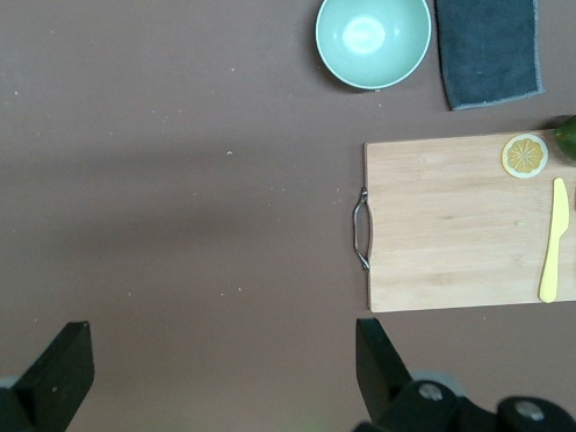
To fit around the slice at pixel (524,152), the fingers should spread 5.8 cm.
